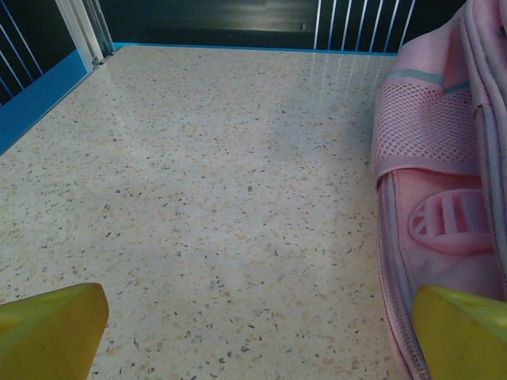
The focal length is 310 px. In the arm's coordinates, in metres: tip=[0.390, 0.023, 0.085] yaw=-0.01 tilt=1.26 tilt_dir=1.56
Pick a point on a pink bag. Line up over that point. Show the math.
Pink bag: pixel (423, 107)
Where the gripper would land: (258, 371)
Error right in the picture ~ 0.107 m
Error up in the picture ~ 0.137 m
Picture right, in the arm's axes = (cos(yaw), sin(yaw)) = (cos(-0.01), sin(-0.01)) = (1.000, -0.010)
Picture up, in the arm's axes = (-sin(yaw), cos(yaw)) = (0.010, 1.000)
Move = error right * picture right + error up * picture up = 0.107 * (1.000, -0.010) + 0.137 * (0.010, 1.000) = (0.108, 0.136) m
Goal = tip + move = (0.390, 0.023) + (0.108, 0.136) = (0.498, 0.159) m
Distance to move = sqrt(0.108**2 + 0.136**2) = 0.174 m
Lined up before the move (within 0.02 m)? 0.174 >= 0.02, so no
